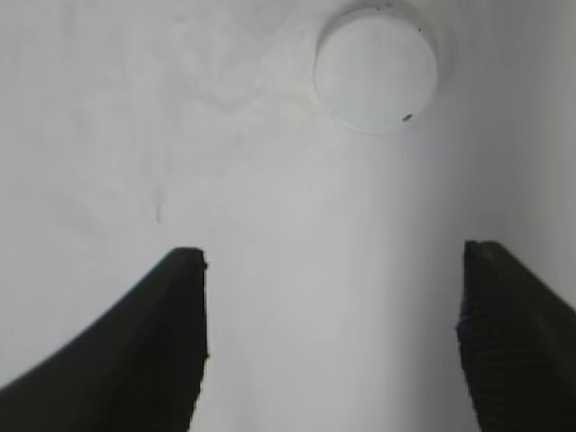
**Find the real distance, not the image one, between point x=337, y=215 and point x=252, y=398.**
about 10.0 centimetres

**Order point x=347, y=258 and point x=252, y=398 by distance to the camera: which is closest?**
point x=347, y=258

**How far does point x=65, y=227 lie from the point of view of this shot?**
about 25.0 centimetres

